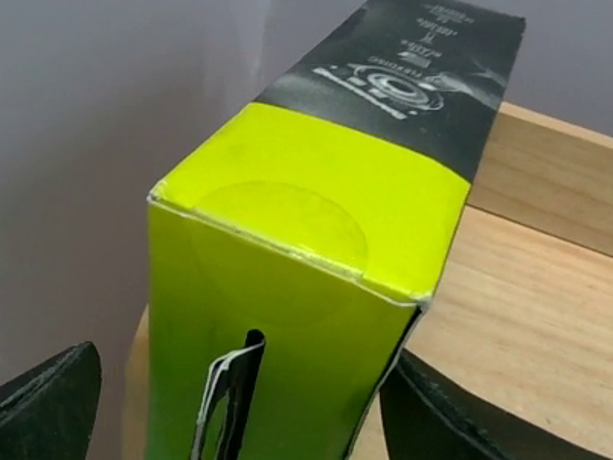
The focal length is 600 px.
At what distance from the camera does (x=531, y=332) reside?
25.2cm

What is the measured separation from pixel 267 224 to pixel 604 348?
0.206 metres

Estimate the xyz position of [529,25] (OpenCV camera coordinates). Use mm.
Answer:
(112, -102, 320)

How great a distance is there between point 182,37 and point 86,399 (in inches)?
7.63

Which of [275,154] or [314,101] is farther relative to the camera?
[314,101]

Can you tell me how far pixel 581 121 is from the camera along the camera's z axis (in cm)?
33.6

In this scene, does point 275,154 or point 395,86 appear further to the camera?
point 395,86

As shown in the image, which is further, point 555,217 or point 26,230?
point 555,217

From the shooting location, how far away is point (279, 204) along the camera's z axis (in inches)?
4.34

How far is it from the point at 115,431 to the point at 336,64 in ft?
1.124

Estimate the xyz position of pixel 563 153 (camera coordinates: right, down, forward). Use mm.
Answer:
(117, -35, 288)

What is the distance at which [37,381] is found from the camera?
0.355ft

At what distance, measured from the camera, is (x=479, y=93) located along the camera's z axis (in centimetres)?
16.4

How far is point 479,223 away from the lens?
0.305m

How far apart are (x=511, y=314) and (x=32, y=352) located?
0.709ft

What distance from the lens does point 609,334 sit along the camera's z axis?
0.264m

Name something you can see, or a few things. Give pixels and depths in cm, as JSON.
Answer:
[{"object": "light wooden shelf", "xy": [600, 311], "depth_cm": 27.4}]

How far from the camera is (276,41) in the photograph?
0.362 metres
